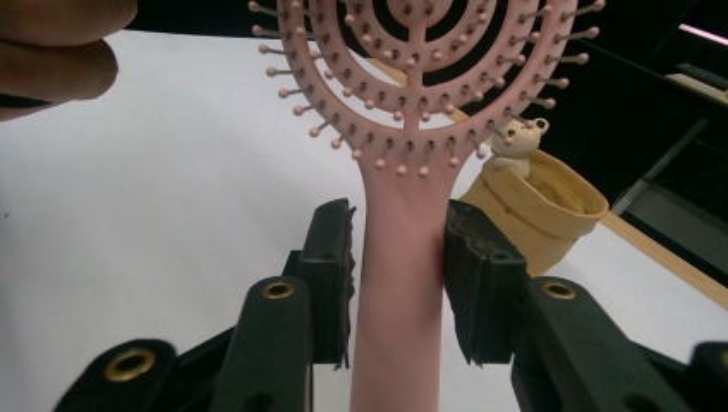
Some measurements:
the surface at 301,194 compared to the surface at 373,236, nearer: the surface at 373,236
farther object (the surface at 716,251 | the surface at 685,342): the surface at 716,251
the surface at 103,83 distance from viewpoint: 113 millimetres
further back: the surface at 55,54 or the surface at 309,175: the surface at 309,175
